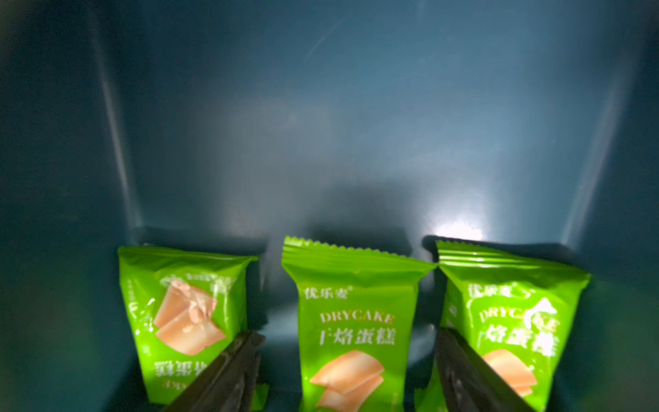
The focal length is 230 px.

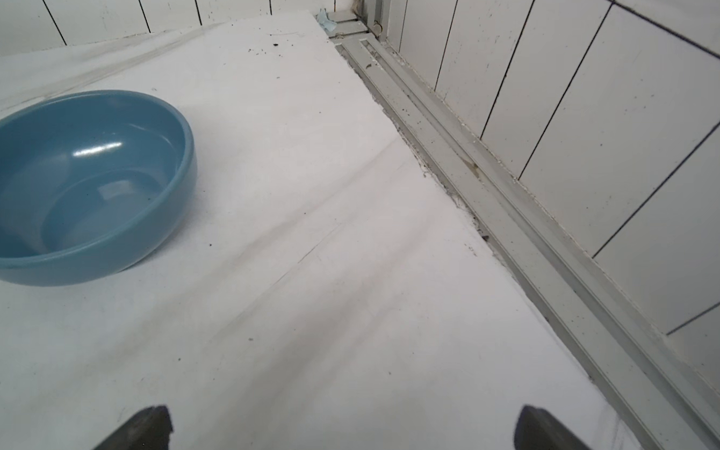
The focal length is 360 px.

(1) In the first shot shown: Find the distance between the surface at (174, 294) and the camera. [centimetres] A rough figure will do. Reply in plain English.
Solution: Looking through the camera, the surface at (174, 294) is about 9 cm away.
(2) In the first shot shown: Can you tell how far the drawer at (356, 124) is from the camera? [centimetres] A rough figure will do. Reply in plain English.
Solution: The drawer at (356, 124) is at a depth of 9 cm.
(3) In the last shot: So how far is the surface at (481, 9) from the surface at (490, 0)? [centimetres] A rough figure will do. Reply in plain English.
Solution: The actual distance between the surface at (481, 9) and the surface at (490, 0) is close to 1 cm.
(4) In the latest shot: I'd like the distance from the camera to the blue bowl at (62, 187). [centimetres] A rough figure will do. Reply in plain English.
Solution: The camera is separated from the blue bowl at (62, 187) by 21 cm.
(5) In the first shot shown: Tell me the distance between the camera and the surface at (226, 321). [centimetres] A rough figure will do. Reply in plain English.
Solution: The surface at (226, 321) lies at roughly 9 cm from the camera.
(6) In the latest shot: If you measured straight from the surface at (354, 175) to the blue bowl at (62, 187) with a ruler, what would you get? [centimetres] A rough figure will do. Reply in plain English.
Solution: The actual distance between the surface at (354, 175) and the blue bowl at (62, 187) is close to 18 cm.
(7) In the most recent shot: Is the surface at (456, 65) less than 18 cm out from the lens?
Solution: No
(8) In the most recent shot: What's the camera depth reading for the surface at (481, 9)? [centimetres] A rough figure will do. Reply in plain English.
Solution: The distance between the lens and the surface at (481, 9) is 30 cm.
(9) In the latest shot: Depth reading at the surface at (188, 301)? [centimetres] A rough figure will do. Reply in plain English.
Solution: The camera is separated from the surface at (188, 301) by 18 cm.
